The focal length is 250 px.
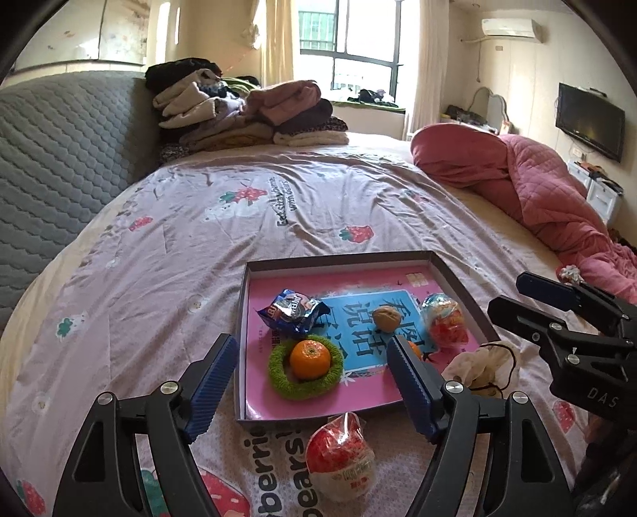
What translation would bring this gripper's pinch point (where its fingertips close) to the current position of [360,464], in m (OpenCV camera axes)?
(0.032, 0.101, 0.002)

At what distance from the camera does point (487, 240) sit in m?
0.451

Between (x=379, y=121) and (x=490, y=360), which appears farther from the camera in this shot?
(x=379, y=121)

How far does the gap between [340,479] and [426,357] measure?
0.577 feet

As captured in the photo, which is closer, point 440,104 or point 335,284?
point 335,284

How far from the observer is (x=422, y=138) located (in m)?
0.772

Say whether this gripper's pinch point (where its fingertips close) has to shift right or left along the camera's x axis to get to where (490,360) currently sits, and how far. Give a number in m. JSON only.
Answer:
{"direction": "right", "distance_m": 0.166}

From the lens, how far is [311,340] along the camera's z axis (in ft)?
0.791

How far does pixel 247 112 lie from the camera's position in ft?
3.394

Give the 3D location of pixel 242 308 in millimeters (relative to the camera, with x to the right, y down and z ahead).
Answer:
(-87, 43, 285)

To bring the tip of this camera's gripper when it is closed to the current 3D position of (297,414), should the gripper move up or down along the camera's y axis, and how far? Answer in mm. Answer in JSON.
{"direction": "down", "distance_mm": 98}

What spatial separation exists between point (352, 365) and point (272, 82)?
8.484 feet

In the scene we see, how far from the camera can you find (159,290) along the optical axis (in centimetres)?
31.6

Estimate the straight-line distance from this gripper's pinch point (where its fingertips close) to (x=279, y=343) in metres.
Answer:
0.152

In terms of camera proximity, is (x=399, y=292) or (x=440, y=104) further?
(x=440, y=104)

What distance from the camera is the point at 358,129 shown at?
8.170 ft

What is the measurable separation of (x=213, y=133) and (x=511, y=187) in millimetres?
1288

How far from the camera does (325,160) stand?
0.785 meters

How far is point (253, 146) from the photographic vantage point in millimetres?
1038

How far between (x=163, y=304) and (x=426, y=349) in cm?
35.0

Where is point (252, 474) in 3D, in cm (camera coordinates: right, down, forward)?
(-5.4, 17.4, 15.4)

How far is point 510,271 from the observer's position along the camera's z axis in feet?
1.241

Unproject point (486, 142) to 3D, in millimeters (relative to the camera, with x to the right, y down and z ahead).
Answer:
(624, -475, 635)

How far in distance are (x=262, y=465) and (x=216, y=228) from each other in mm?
408

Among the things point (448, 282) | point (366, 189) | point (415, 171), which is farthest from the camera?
point (415, 171)

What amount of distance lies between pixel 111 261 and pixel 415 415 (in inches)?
20.51

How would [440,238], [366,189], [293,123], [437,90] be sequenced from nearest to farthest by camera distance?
[440,238], [366,189], [293,123], [437,90]
